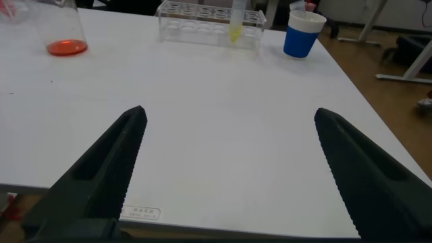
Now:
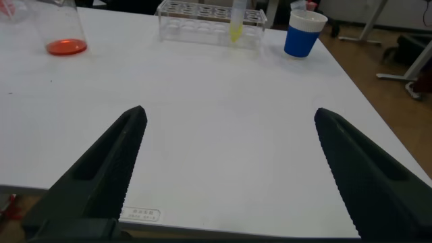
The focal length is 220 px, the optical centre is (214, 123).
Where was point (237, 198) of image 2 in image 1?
[237, 197]
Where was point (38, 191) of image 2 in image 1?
[39, 190]
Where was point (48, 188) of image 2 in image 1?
[48, 187]
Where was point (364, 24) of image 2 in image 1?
[363, 25]
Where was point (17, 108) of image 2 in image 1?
[18, 108]
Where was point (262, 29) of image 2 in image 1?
[262, 30]
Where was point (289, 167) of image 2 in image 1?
[289, 166]
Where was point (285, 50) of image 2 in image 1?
[284, 50]
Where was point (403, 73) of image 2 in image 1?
[402, 74]
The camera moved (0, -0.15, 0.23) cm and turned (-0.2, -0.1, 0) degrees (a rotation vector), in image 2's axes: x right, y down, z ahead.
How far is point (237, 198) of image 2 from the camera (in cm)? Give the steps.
Same point in image 1: (237, 197)
Lens distortion: small
With the camera's turn undone = (237, 197) rotated by (0.2, 0.1, 0) degrees = (237, 196)
Disparity in y = 196 - 198 = -2 px, too small to triangulate
Depth by eye ≈ 24.3 cm
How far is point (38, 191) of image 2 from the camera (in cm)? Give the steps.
Same point in image 1: (39, 190)
Lens distortion: small
With the camera's turn undone = (39, 190) rotated by (0.2, 0.1, 0) degrees = (40, 189)
Disparity in x = 40 - 38 = 2 px, too small to triangulate
Depth by eye ≈ 23.0 cm
